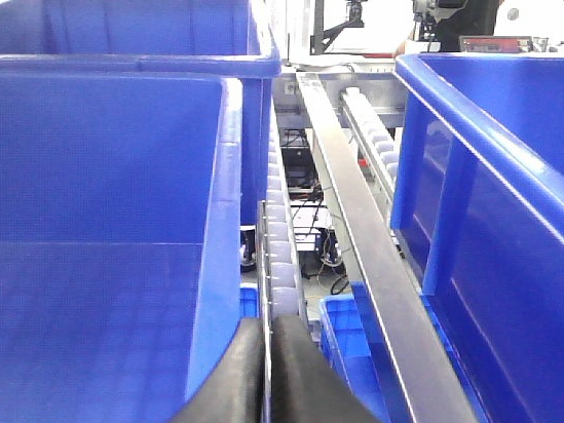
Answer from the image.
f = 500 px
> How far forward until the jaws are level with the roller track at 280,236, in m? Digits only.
0.379
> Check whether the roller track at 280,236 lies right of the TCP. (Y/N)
Y.
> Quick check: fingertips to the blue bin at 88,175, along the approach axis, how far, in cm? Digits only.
32.7
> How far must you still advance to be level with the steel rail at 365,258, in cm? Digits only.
28.1
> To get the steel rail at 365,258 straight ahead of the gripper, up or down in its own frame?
down
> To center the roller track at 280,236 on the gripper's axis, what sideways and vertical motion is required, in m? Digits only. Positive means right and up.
0.017, -0.132
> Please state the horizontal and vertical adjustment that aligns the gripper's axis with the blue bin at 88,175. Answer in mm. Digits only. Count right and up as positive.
-153, -50
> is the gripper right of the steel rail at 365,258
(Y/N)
N.
